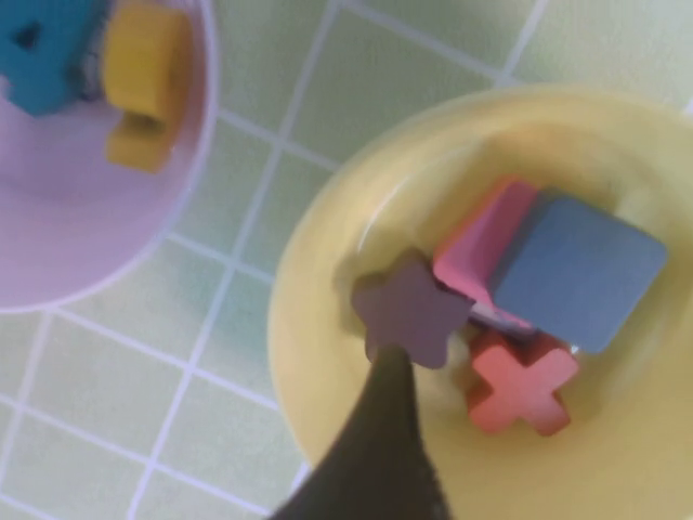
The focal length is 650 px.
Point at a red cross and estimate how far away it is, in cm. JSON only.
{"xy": [520, 385], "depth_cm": 18.9}
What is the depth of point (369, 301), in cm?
18.5
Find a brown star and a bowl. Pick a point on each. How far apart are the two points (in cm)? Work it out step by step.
Brown star: at (410, 309), depth ≈ 18.2 cm
Bowl: at (315, 271), depth ≈ 18.1 cm
Gap in the image plane ≈ 2.9 cm
Depth gap = 18.2 − 18.1 = 0.1 cm
Total distance = √(gap in the image plane² + depth gap²) = √(2.9² + 0.1²) = 2.9 cm
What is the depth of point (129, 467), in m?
0.233
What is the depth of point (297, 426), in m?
0.167
